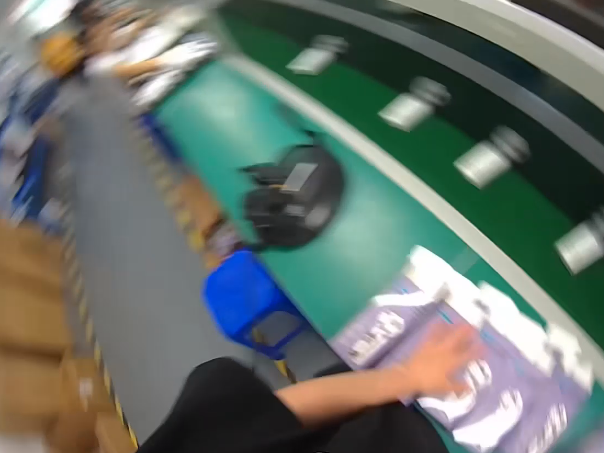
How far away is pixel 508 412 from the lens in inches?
16.93

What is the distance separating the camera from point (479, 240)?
61.6 cm

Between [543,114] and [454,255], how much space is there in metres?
0.506

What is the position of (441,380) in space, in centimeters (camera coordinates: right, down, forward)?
(22.7, 25.5, 48.3)

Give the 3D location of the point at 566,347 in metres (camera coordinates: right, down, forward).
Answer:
(0.481, 0.212, 0.449)

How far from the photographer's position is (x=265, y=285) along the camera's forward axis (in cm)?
123.4

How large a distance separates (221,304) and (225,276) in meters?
0.109

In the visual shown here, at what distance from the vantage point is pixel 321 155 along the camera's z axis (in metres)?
0.827

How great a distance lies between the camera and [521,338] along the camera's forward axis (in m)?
0.497

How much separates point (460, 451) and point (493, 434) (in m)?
0.066

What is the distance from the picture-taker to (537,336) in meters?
0.497

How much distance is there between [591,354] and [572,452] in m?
0.196

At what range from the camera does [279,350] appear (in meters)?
1.468

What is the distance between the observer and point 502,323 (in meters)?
0.521

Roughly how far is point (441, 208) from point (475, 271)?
151mm

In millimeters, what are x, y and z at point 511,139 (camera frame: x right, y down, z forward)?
(458, -213, 639)

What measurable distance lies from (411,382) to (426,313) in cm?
14.6

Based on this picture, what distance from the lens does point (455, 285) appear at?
0.583m
